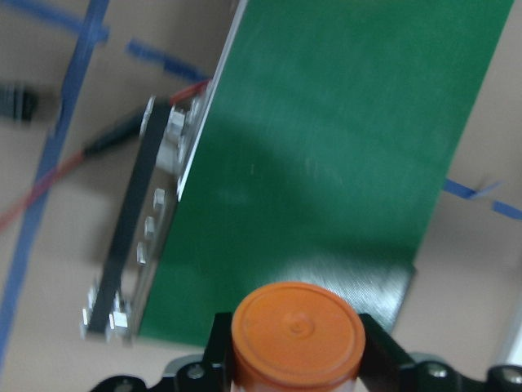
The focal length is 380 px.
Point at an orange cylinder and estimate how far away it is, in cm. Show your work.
Pixel: (298, 335)
Edge pixels: (232, 336), (364, 336)
Size in the image = 364 - 232 = 132 px
Real size ≈ 4.5 cm
Depth = focal length * real size / size in the image = 380 * 4.5 / 132 = 13.0 cm
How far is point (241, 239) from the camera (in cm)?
20.4
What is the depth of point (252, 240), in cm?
20.5
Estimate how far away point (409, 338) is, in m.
0.350
